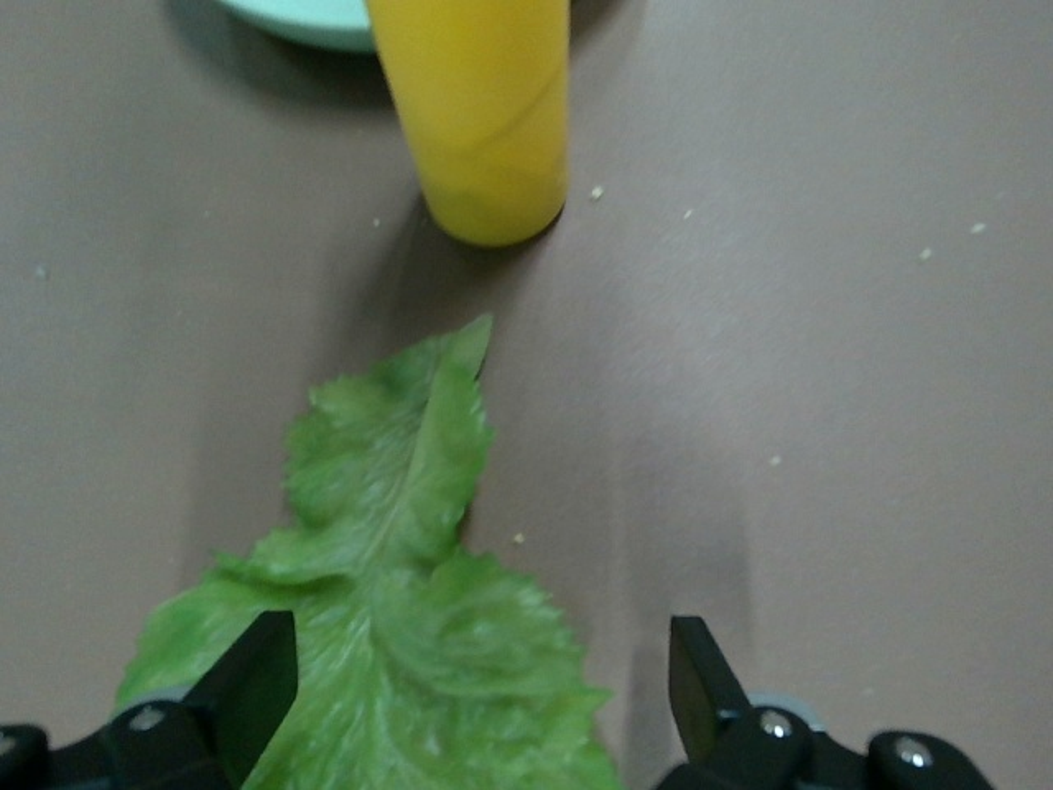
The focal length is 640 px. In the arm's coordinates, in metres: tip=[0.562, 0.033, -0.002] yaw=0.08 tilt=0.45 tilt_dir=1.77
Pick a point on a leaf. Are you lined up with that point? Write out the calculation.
Leaf: at (387, 560)
Spot straight below the gripper: (488, 629)
Gap right in the image ≈ -0.024 m
Gap up in the image ≈ 0.017 m
Image right, in the arm's axes = (cos(yaw), sin(yaw)) = (cos(0.08), sin(0.08)) = (0.997, 0.080)
Image up, in the arm's axes = (-sin(yaw), cos(yaw)) = (-0.080, 0.997)
Move = gap right × image right + gap up × image up = -0.024 × (0.997, 0.080) + 0.017 × (-0.080, 0.997) = (-0.025, 0.015) m
Goal = tip + move = (0.562, 0.033) + (-0.025, 0.015) = (0.537, 0.048) m
Distance to move = √((-0.025)² + 0.015²) = 0.029 m
Lined up (within 0.02 m)? 0.029 ≥ 0.02, so no
